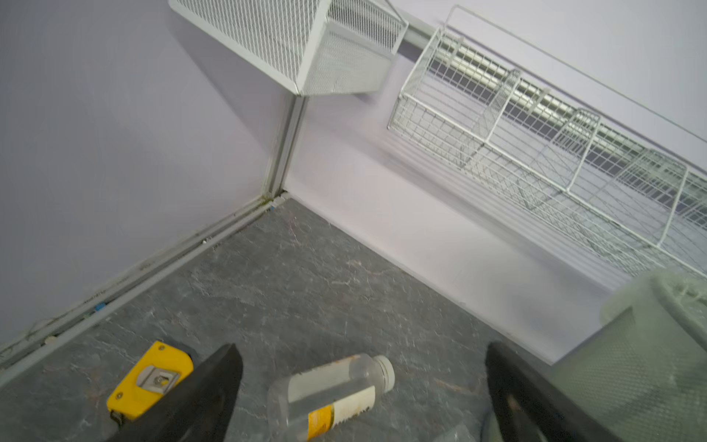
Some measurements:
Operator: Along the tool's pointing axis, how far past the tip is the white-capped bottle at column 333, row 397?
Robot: 9.3 centimetres in the pointing direction.
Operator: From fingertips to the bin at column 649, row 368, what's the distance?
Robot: 28.4 centimetres from the fingertips.
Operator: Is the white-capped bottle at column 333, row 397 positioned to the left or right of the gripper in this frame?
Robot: Left, I think.
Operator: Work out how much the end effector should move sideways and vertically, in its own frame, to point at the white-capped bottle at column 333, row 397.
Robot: You'd move 2.5 centimetres to the left and 19.2 centimetres down.
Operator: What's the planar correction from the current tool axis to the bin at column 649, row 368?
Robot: The in-plane displacement from the gripper axis to the bin at column 649, row 368 amounts to 25.0 centimetres to the right and 11.4 centimetres down.
